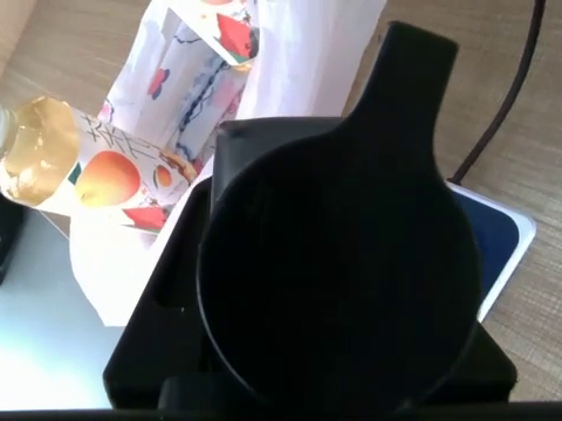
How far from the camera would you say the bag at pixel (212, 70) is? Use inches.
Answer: Looks like 13.7 in.
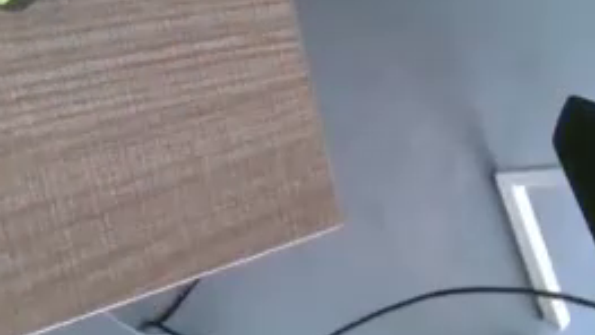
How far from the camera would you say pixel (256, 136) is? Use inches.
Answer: Looks like 10.7 in.
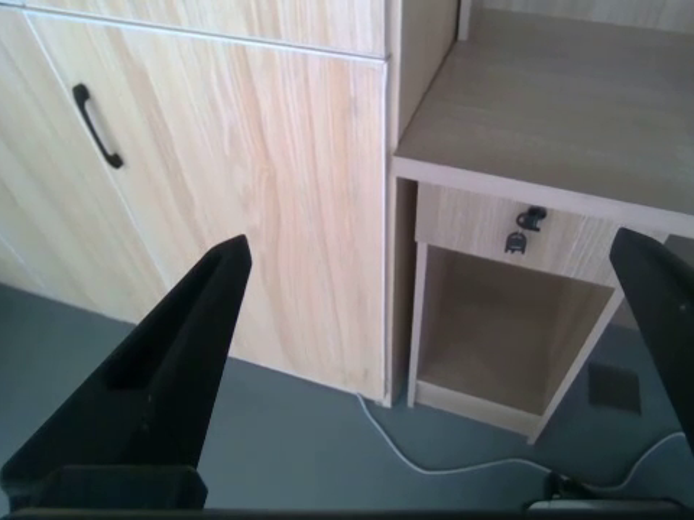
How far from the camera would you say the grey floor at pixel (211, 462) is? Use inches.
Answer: Looks like 37.5 in.
